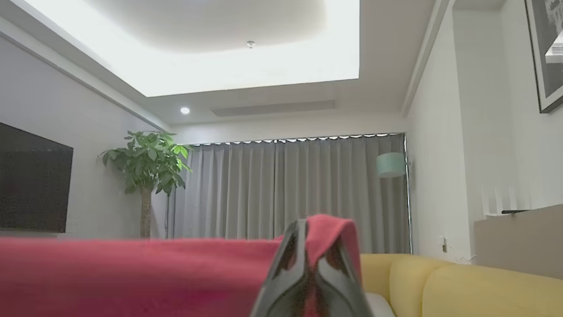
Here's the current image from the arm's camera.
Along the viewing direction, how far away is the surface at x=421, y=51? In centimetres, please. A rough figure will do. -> It's roughly 253 cm from the lens.
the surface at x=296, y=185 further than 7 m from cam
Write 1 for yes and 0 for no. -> 0
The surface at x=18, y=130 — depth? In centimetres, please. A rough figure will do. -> That's 237 cm.
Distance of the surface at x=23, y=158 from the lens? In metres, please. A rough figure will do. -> Somewhere near 2.37 m.
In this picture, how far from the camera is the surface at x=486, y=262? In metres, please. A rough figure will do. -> 1.41 m.
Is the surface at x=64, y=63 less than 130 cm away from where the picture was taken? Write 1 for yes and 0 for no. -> 0
